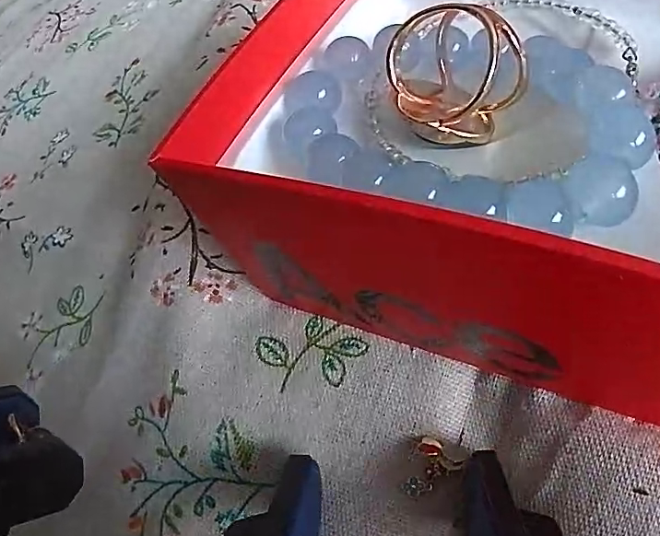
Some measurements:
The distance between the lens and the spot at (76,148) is 20.9 cm.
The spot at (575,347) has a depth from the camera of 8.7 cm.
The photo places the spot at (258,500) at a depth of 11.9 cm.
